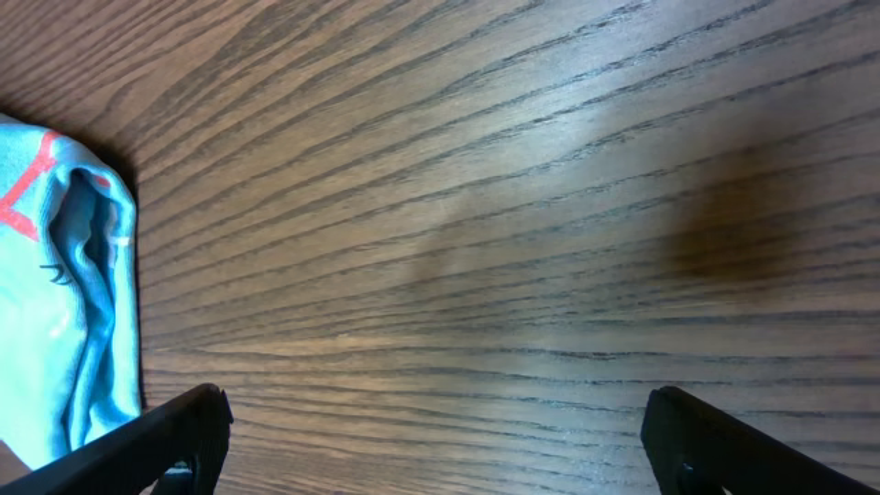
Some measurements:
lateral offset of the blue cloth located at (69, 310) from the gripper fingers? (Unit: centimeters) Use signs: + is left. 17.1
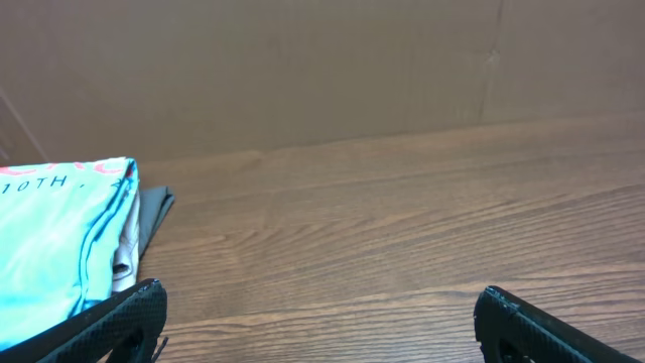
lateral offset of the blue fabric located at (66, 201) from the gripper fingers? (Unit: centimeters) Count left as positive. 26.1
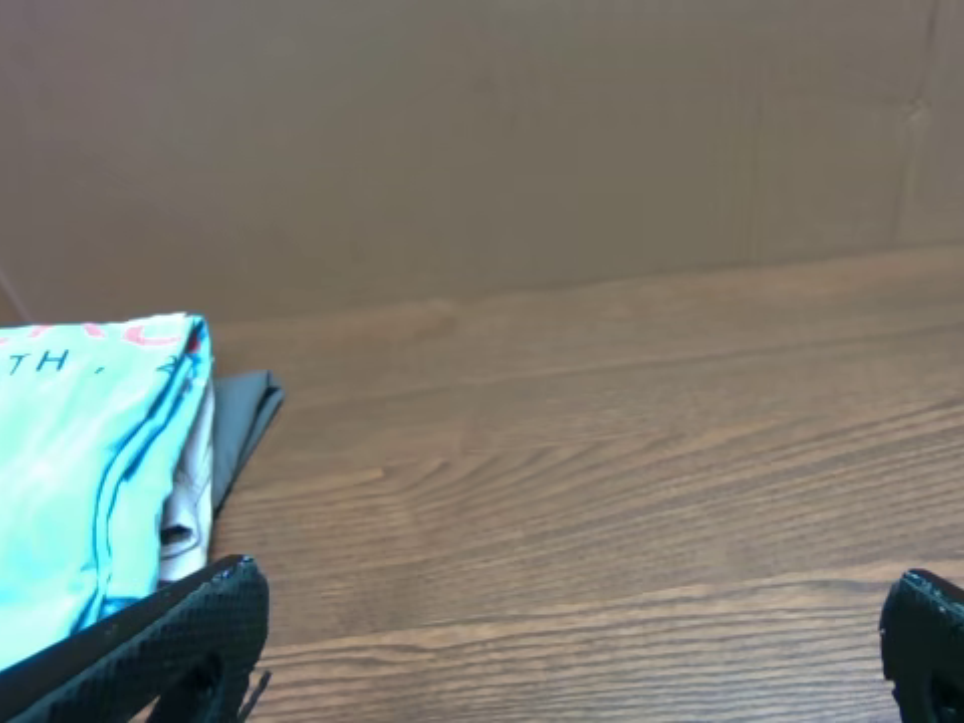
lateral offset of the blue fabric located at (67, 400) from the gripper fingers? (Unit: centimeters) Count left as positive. 26.1
